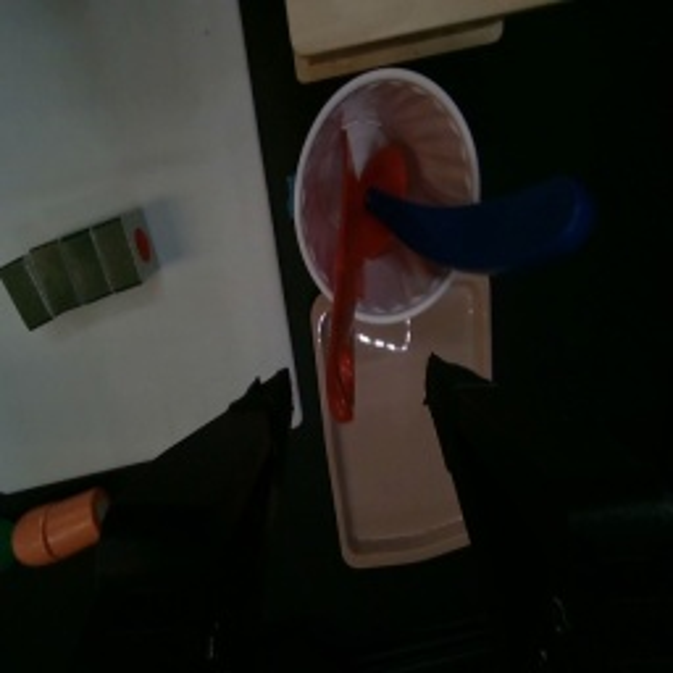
**Question:** Give a pixel on the pink tray, and its distance along the optical axis in centimeters.
**Answer:** (398,487), 37.3 centimeters

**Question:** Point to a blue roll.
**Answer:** No blue roll visible.

**Question:** Which is nearer to us in this shot, point (608,258) or point (185,122)?
**Answer:** Point (185,122).

**Question:** depth from camera for point (251,95)
(Unit: centimeters)
**Answer:** 27.7 centimeters.

